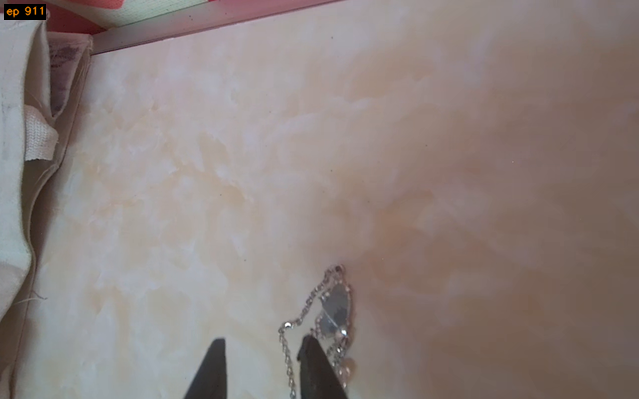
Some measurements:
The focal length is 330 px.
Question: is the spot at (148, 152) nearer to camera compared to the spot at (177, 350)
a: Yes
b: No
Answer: b

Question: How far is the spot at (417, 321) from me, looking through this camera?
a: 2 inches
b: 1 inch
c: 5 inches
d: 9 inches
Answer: c

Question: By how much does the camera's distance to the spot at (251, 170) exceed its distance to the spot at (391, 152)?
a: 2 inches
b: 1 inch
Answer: b

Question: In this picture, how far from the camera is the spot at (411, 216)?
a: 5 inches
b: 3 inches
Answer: a

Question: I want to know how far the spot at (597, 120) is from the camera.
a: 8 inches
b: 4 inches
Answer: b

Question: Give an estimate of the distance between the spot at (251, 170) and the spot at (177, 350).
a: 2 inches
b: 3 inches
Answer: b

